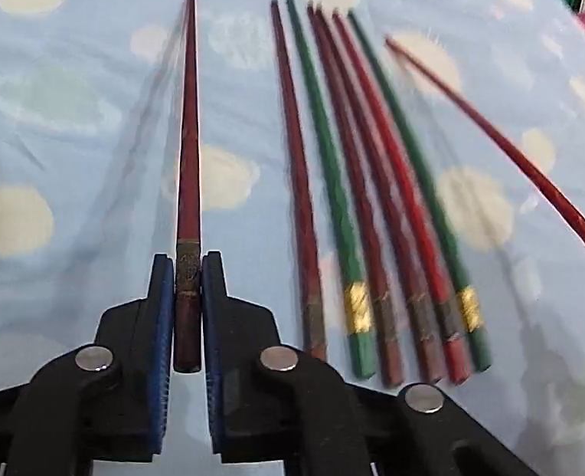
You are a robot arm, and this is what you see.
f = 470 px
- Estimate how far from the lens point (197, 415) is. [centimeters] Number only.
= 16.0
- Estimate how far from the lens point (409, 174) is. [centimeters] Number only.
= 24.2
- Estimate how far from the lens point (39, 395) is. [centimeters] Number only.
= 6.6
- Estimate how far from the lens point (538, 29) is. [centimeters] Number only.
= 39.5
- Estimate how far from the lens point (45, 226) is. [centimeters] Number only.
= 16.8
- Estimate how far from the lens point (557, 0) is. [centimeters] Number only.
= 47.8
